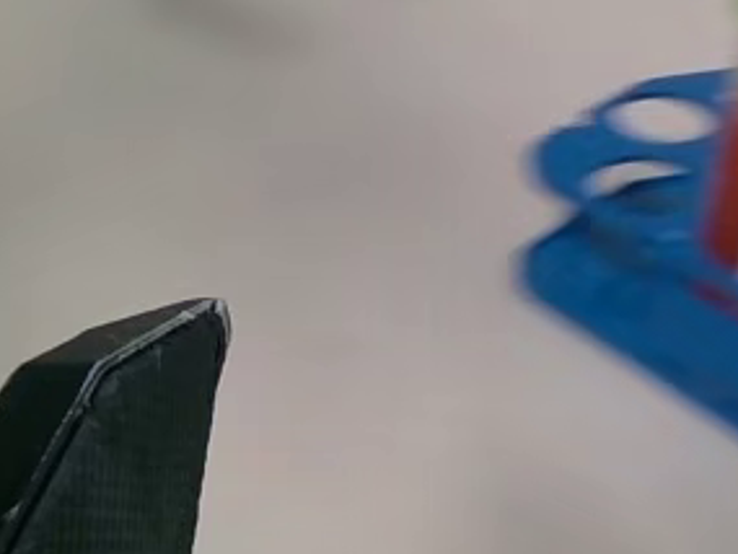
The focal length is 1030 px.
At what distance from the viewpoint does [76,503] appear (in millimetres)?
70

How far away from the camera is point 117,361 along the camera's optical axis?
0.080 m

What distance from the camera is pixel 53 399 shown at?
0.074 metres

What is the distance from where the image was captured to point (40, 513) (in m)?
0.066

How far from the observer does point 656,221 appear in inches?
10.82

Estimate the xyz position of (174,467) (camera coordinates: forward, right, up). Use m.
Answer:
(0.089, -0.016, -0.016)

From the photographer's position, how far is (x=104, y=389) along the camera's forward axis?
76 mm

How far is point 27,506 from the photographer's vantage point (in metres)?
0.065

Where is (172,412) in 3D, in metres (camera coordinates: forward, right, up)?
(0.089, -0.016, -0.011)

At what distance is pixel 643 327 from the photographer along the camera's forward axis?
286mm

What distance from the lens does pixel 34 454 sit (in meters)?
0.069
